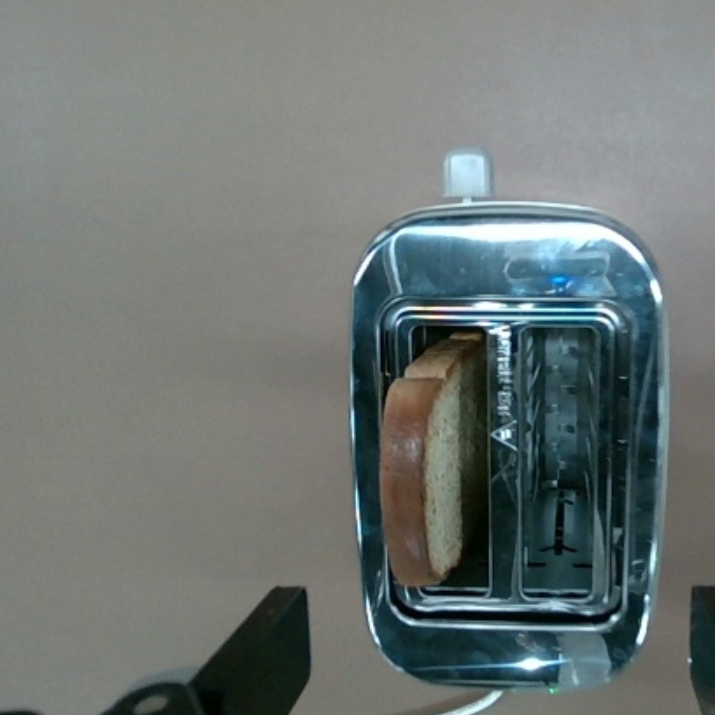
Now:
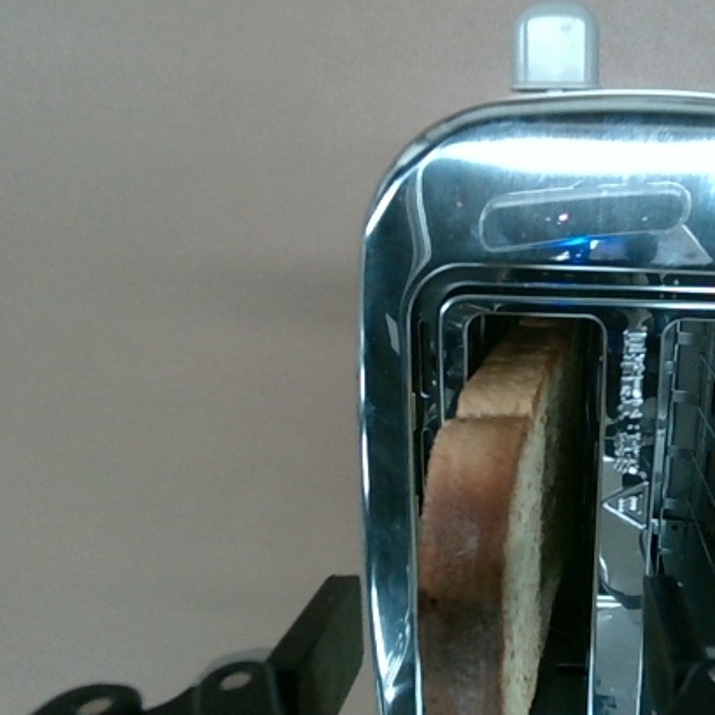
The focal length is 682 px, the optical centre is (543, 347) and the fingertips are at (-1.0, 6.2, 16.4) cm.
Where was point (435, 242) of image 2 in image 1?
[393, 285]
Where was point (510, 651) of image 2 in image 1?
[432, 507]
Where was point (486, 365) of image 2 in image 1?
[423, 355]
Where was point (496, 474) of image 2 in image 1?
[421, 403]
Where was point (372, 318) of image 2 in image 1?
[358, 328]
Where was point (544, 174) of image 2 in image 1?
[451, 248]
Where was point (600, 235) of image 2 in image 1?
[481, 280]
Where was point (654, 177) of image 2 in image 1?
[509, 249]
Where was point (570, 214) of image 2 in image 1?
[465, 269]
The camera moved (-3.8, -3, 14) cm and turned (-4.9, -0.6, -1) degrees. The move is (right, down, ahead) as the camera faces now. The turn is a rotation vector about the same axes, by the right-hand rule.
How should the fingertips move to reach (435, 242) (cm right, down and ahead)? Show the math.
In image 1: (393, 285)
Lens distortion: small, but there's too little parallax to triangulate reliably
Depth: about 17.3 cm
Right of the camera = (x - centre x) * depth / focal length = (435 - 543) * 17.3 / 682 = -2.7 cm
Down from the camera = (y - centre y) * depth / focal length = (242 - 347) * 17.3 / 682 = -2.7 cm
From the fingertips = (right, down, depth) - fingertips = (-2.7, -2.7, 17.3) - (-1.0, 6.2, 16.4) = (-1.7, -8.9, 0.9) cm
Between the fingers? no
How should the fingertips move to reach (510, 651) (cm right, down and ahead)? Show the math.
In image 1: (432, 507)
Lens distortion: small
Without the rotation = (432, 507) rotated by (4.9, 0.6, 1) degrees = (439, 444)
Disparity in y = 444 - 651 = -207 px
Pixels from centre = 444 - 347 = 97 px
Depth = (focal length * move down - pixels from centre * move ahead) / disparity = (682 * (-3) - 97 * 14) / (-207) = (-2046 - 1358) / (-207) = -3404 / (-207) = 16.4 cm
Right of the camera = (x - centre x) * depth / focal length = (510 - 543) * 16.4 / 682 = -0.8 cm
Down from the camera = (y - centre y) * depth / focal length = (651 - 347) * 16.4 / 682 = 7.3 cm
From the fingertips = (right, down, depth) - fingertips = (-0.8, 7.3, 16.4) - (-1.0, 6.2, 16.4) = (0.2, 1.1, 0.0) cm
Between the fingers? maybe
